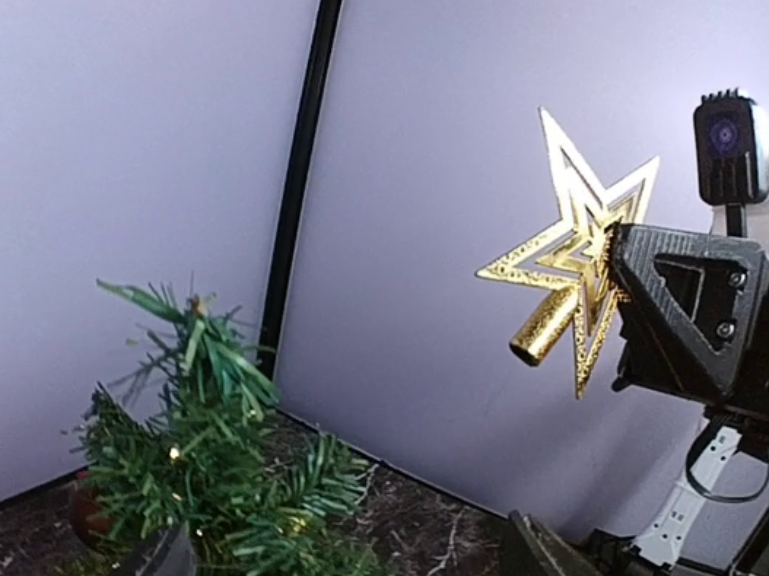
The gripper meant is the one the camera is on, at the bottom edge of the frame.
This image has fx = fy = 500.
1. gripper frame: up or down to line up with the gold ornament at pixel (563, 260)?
up
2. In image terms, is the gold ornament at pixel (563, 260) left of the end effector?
no
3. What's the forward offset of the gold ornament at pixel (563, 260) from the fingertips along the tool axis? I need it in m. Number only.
0.073
